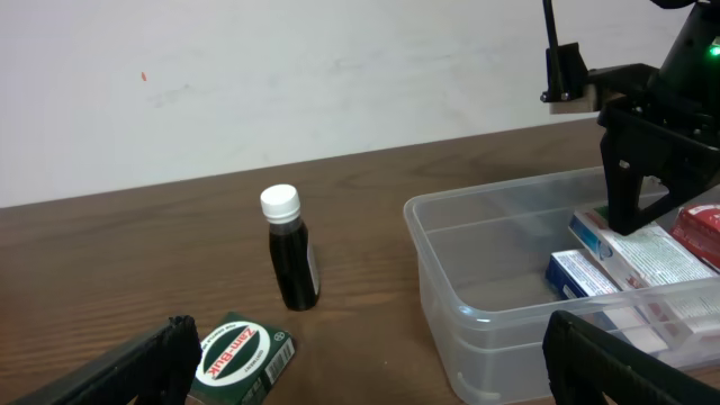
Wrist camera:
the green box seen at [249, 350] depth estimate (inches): 10.5
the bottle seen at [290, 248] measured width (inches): 1.3
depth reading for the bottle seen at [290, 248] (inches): 11.8
